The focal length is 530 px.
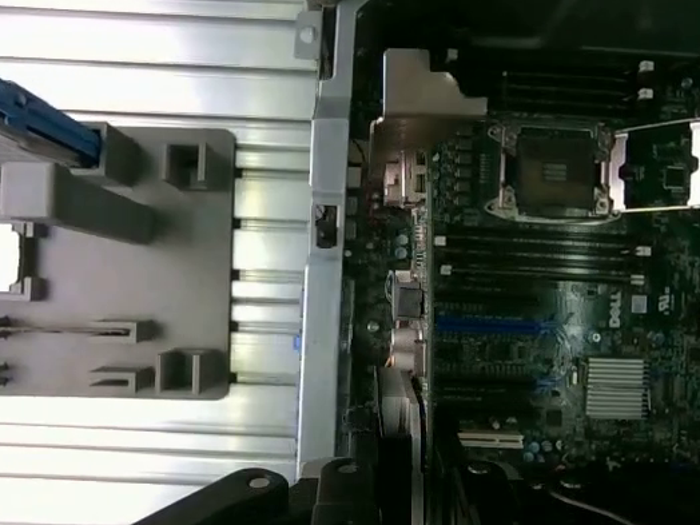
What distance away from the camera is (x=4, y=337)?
0.40 meters

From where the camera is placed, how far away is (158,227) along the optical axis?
406mm

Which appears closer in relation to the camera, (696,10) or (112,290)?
(696,10)

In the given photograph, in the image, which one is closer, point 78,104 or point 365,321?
point 365,321

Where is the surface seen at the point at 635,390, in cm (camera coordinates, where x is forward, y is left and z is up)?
(37.0, -20.8, -9.3)

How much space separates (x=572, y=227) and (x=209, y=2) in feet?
1.08

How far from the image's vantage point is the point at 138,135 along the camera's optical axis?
41.1cm

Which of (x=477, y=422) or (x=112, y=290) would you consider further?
(x=112, y=290)

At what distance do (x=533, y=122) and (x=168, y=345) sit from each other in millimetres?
321

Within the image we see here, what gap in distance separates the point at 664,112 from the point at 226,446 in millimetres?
416

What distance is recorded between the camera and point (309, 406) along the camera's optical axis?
0.23 meters

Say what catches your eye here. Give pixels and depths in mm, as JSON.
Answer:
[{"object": "open processor socket", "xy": [556, 170], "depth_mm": 385}, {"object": "gpu", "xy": [409, 410], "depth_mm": 140}]

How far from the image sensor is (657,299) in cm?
37.9

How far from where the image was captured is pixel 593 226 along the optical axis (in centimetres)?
38.2

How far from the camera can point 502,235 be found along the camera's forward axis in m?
0.38

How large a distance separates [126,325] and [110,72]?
7.86 inches

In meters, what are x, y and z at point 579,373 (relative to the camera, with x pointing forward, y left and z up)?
(0.376, -0.168, -0.082)

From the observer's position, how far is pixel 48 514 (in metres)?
0.40
